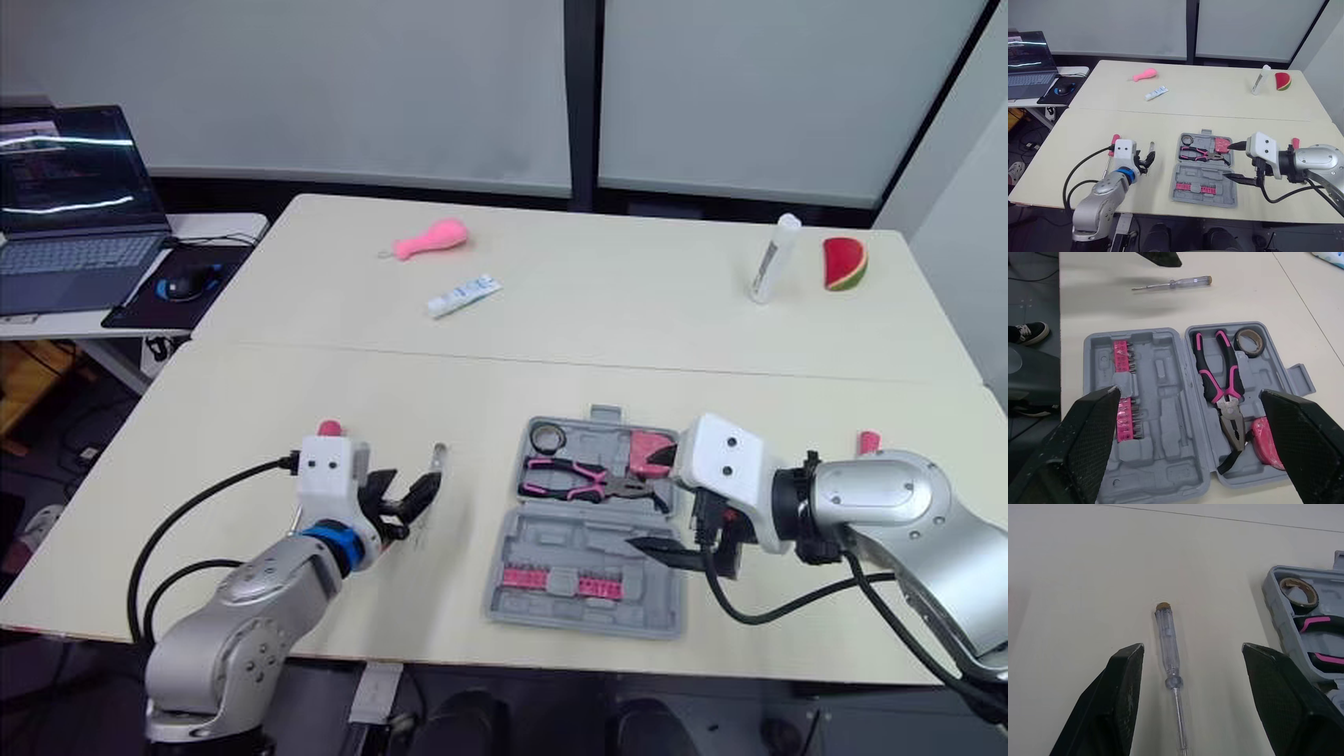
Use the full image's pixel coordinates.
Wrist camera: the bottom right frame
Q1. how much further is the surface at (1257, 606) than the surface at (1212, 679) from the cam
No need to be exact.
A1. The surface at (1257, 606) is 51 millimeters farther back.

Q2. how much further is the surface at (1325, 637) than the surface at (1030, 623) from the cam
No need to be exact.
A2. The surface at (1325, 637) is 33 millimeters farther back.

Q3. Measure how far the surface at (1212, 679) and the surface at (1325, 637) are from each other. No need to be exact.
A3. About 122 millimeters apart.

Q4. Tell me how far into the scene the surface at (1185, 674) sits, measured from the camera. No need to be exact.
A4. 161 millimeters from the camera.

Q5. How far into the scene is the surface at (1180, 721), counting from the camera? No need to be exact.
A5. About 143 millimeters.

